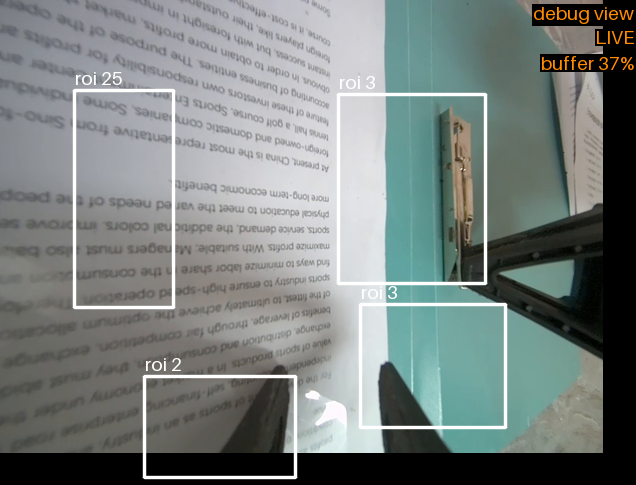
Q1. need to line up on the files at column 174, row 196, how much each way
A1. Left 1.9in, up 2.4in.

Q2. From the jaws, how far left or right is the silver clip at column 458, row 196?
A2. Right 3.0in.

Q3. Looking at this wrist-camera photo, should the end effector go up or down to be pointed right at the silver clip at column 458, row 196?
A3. Up.

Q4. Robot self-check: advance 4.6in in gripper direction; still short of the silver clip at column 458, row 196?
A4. No.

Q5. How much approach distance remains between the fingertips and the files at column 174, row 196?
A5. 0.6in.

